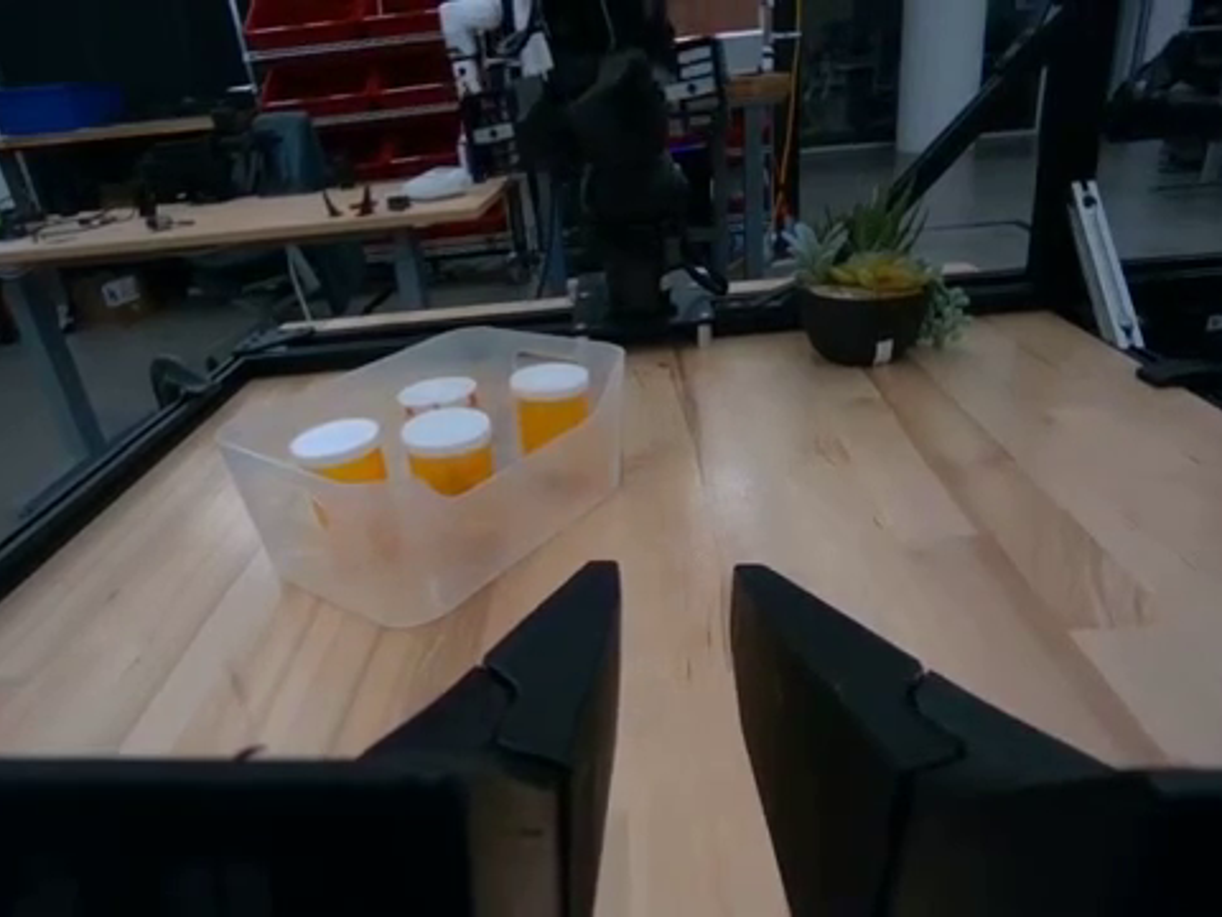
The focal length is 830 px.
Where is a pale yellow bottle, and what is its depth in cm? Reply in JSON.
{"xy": [446, 434], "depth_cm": 42.0}
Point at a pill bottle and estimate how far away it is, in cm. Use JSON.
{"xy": [548, 383], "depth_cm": 46.4}
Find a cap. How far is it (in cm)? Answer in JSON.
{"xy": [339, 441], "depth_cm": 42.0}
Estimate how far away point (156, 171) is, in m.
2.803
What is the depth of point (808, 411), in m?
0.583
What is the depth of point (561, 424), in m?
0.462
